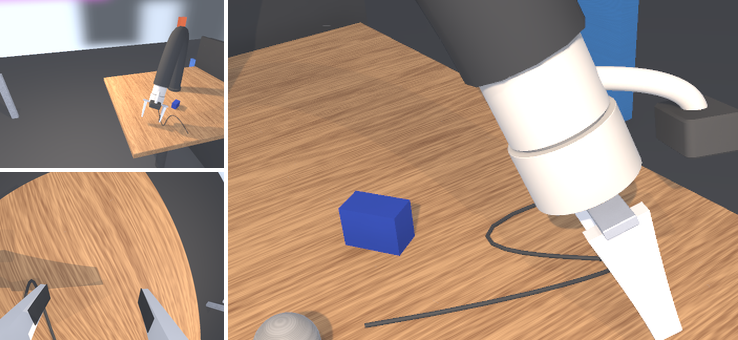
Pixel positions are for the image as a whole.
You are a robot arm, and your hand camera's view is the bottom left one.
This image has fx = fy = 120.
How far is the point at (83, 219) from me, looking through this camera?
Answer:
around 13cm
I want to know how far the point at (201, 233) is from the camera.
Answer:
around 139cm
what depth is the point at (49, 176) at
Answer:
around 12cm
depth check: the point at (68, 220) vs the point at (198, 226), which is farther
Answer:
the point at (198, 226)
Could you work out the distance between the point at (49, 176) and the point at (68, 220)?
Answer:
around 7cm
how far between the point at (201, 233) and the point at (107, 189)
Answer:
around 183cm
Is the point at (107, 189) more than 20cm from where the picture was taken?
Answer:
no
